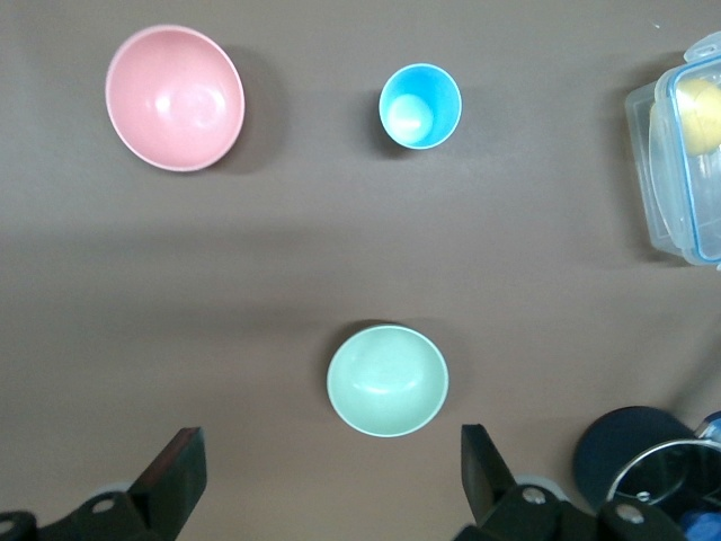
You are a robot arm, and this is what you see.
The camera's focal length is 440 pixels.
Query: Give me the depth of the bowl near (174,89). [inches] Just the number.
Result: 18.2
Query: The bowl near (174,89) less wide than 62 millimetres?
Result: no
